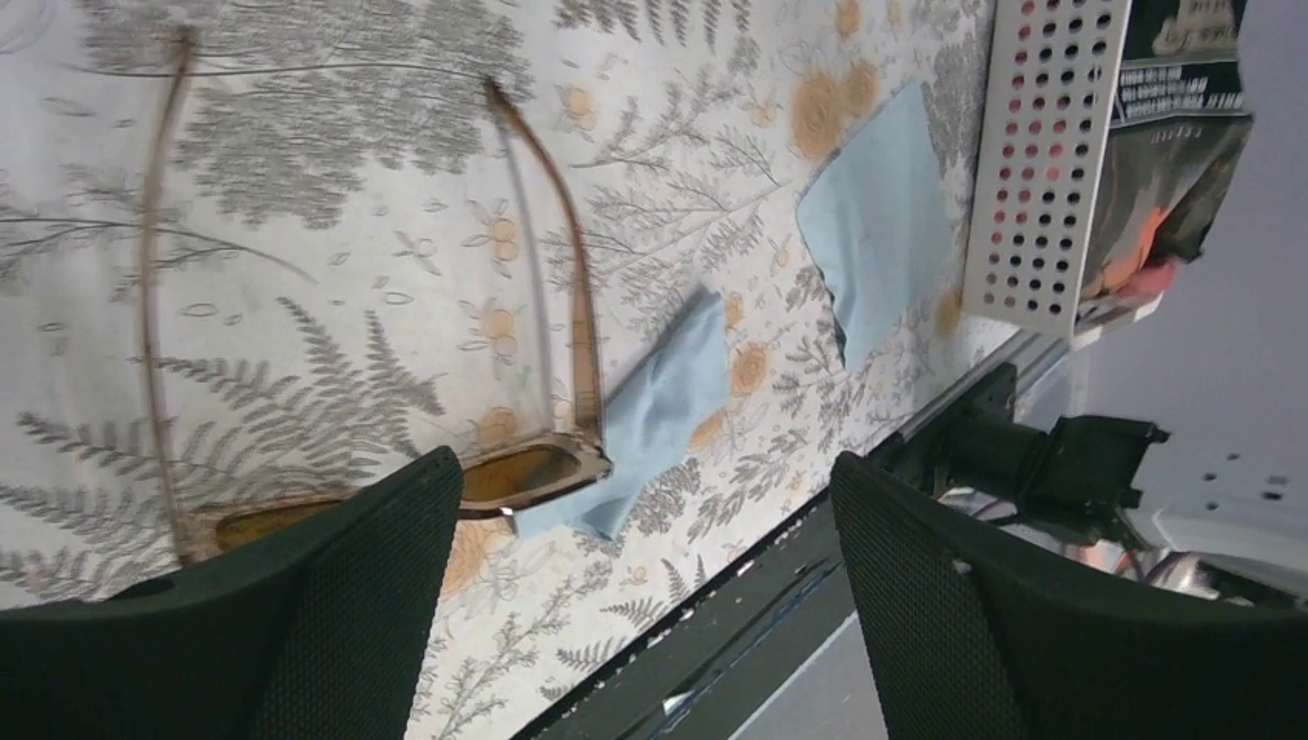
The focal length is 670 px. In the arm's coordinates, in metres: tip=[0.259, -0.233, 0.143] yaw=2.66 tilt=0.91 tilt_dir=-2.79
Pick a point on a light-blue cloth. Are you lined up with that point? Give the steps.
Light-blue cloth: at (670, 396)
Where the gripper would land if it went straight down: (418, 358)
Offset right in the image ≈ 0.116 m
Offset up in the image ≈ -0.033 m
Image right, in the arm's axes = (cos(yaw), sin(yaw)) = (cos(2.66), sin(2.66)) = (-0.886, 0.463)
Image up, in the arm's axes = (-sin(yaw), cos(yaw)) = (-0.463, -0.886)
Move = offset right · image right + offset up · image up = 0.116 · (-0.886, 0.463) + (-0.033) · (-0.463, -0.886) = (-0.087, 0.083) m
Goal = tip + move = (0.259, -0.233) + (-0.087, 0.083) = (0.172, -0.150) m
Distance to move = √((-0.087)² + 0.083²) = 0.120 m
Lined up (within 0.02 m)? 0.120 ≥ 0.02, so no
